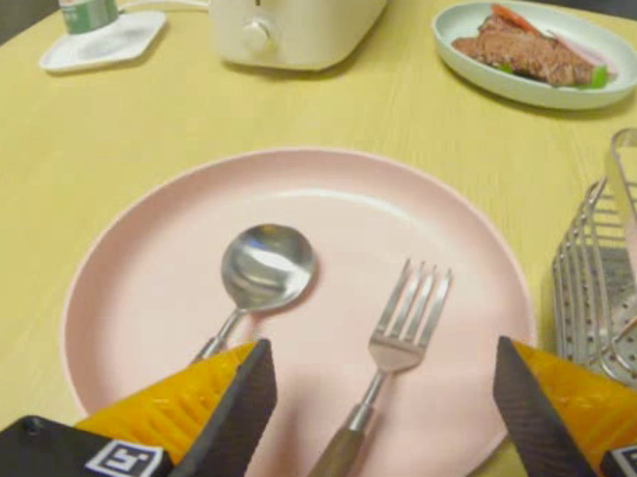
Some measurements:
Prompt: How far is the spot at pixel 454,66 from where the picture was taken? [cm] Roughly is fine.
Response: ~34 cm

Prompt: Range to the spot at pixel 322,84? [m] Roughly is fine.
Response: ~0.37 m

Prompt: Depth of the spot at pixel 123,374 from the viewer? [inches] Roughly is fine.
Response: ~8 in

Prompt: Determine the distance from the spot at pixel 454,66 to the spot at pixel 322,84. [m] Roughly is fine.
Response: ~0.11 m

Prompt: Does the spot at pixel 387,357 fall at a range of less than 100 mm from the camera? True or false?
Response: false

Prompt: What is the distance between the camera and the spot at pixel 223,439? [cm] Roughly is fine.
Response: ~10 cm

